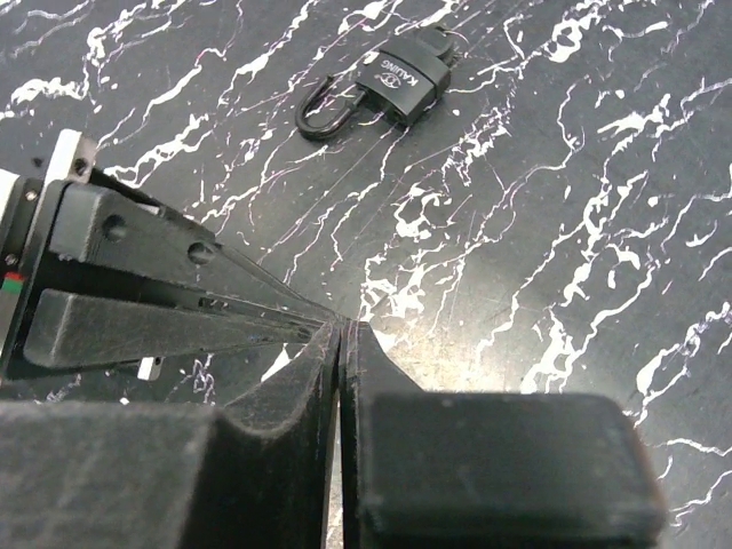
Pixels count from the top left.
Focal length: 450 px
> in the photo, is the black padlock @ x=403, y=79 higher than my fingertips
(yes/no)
Yes.
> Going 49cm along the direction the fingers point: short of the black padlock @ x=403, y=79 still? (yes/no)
No.
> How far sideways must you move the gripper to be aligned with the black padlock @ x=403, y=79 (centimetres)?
Right: 3.8cm.
